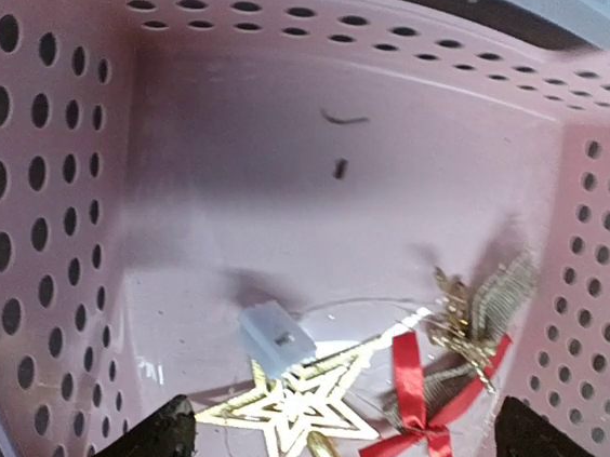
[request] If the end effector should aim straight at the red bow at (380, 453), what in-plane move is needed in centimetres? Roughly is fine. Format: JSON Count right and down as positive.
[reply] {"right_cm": 2, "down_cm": 8}
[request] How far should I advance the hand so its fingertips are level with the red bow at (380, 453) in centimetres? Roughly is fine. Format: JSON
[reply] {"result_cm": 4}
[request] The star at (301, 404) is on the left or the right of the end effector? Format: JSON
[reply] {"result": "left"}
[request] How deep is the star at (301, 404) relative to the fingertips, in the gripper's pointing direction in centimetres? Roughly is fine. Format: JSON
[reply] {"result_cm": 4}
